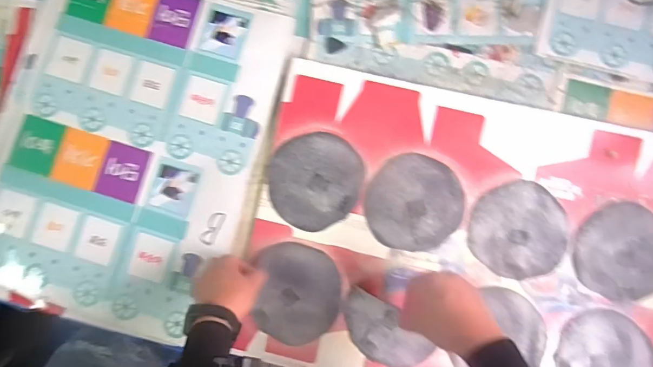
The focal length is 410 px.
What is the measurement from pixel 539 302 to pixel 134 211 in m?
0.639

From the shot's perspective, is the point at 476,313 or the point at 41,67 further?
the point at 41,67

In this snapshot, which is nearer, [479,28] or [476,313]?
[476,313]

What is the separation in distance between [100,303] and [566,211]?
73.3 centimetres

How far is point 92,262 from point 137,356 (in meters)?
0.188

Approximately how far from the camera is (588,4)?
0.681m

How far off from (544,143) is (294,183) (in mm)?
401

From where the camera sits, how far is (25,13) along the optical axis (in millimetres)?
681

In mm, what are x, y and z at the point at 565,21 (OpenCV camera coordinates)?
(389, -265, 685)

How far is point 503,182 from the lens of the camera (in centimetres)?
64.9

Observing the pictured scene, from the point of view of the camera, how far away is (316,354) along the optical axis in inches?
24.54

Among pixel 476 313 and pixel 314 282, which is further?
pixel 314 282

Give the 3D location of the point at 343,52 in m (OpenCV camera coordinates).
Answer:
(0.027, -0.212, 0.671)

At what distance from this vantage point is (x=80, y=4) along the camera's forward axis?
0.667 metres

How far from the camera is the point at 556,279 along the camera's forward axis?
0.643 metres

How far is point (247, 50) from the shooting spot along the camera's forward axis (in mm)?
659

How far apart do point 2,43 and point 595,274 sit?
1029mm

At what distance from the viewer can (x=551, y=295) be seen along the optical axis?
0.643 m

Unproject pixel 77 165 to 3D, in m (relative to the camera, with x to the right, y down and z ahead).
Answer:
(-0.399, -0.029, 0.652)

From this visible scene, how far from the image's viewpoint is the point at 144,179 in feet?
2.129

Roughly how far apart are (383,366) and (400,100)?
1.341ft
